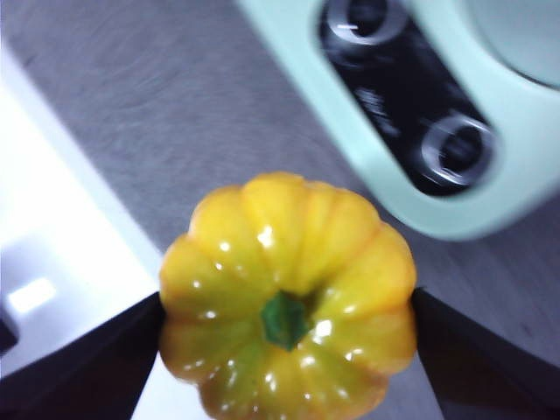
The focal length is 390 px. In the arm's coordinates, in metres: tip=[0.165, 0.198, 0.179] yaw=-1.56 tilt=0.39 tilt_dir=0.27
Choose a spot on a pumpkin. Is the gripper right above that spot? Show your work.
Pumpkin: pixel (290, 293)
Going straight down, the gripper lands at: (290, 303)
Error right in the picture: about 0.001 m
Error up in the picture: about 0.009 m
Picture right, in the arm's axes = (cos(yaw), sin(yaw)) = (cos(-1.56), sin(-1.56)) = (0.011, -1.000)
Picture up, in the arm's axes = (-sin(yaw), cos(yaw)) = (1.000, 0.011)
Move = error right * picture right + error up * picture up = 0.001 * (0.011, -1.000) + 0.009 * (1.000, 0.011) = (0.009, -0.001) m
Target = tip + move = (0.165, 0.198) + (0.009, -0.001) = (0.174, 0.197) m
Distance to move = sqrt(0.009^2 + (-0.001)^2) = 0.009 m
Lined up (within 0.02 m)? 0.009 < 0.02, so yes
